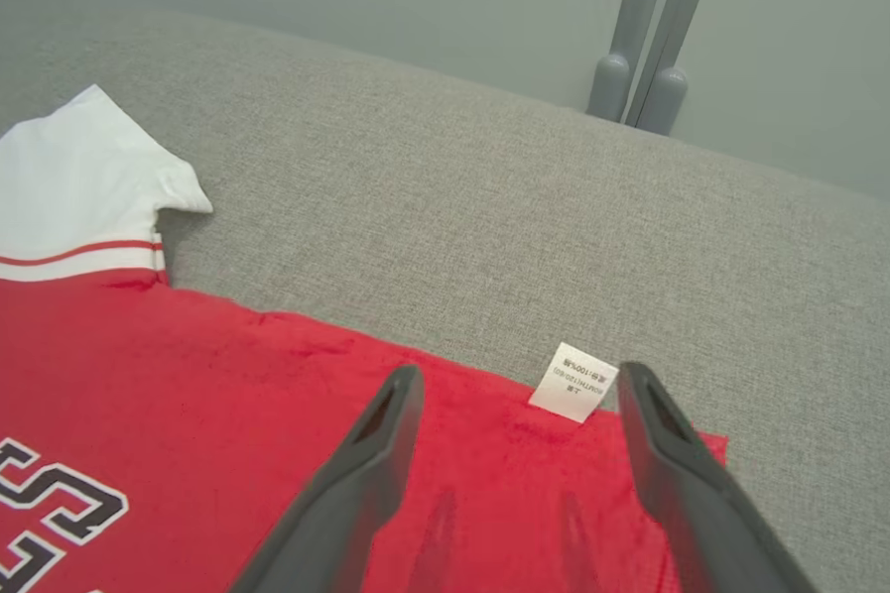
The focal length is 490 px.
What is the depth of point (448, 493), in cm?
19.7
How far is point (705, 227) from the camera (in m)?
0.285
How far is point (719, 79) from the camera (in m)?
0.556
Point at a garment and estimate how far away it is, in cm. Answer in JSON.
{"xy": [112, 415], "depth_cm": 20.2}
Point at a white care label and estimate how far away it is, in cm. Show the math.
Pixel: (579, 376)
Edge pixels: (546, 371), (601, 400)
Size in the image = √((601 − 546)² + (400 − 371)²) = 62 px
True size ≈ 2.5 cm
Distance = focal length × true size ÷ size in the image = 490 × 2.5 ÷ 62 = 19.8 cm
